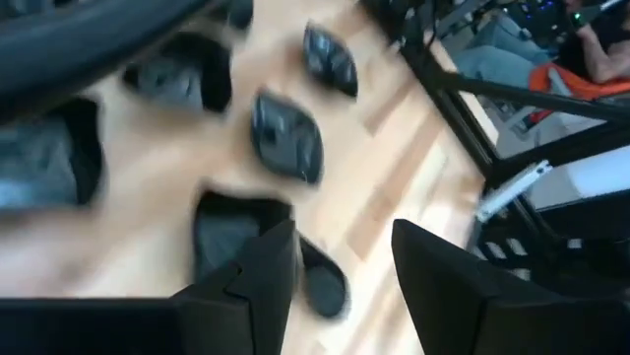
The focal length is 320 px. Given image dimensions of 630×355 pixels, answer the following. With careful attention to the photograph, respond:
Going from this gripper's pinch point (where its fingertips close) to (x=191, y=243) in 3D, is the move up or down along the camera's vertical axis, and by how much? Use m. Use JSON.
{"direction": "down", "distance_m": 0.032}

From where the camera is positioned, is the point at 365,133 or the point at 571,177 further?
the point at 571,177

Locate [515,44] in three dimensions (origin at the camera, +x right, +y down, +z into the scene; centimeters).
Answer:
(120.4, -82.6, 191.9)

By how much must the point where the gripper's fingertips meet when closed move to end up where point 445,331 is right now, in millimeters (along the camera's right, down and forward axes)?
(19, 16, -37)

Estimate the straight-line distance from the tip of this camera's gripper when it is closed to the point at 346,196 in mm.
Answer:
276

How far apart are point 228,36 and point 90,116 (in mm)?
178

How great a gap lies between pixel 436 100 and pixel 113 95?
519 millimetres

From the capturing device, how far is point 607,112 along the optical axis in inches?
18.74

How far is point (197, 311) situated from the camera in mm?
38

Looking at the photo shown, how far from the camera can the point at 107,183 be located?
23.8cm

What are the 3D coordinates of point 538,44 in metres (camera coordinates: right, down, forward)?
(1.330, -0.816, 1.894)

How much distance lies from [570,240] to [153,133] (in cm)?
80.3

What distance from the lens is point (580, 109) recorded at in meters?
0.493

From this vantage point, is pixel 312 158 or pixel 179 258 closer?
pixel 179 258

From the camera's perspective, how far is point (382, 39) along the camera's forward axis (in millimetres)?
547

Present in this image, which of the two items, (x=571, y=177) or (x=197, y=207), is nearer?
(x=197, y=207)

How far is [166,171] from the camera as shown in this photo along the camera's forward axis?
0.876ft

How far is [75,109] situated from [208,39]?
0.431 feet

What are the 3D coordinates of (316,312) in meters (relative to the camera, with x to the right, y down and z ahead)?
(-0.001, 0.129, 0.313)

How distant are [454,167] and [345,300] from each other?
35.4 cm

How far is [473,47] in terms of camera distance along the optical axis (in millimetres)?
1952

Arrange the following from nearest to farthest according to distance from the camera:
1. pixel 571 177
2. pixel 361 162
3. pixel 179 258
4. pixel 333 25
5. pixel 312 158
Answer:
1. pixel 179 258
2. pixel 312 158
3. pixel 361 162
4. pixel 333 25
5. pixel 571 177

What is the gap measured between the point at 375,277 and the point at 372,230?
0.057 m

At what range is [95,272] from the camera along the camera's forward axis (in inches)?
8.61

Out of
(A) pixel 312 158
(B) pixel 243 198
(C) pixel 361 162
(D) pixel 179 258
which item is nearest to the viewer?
(D) pixel 179 258

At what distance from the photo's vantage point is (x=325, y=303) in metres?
0.318

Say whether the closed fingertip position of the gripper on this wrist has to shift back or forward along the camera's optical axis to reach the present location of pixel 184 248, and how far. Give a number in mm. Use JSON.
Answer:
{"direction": "forward", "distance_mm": 148}
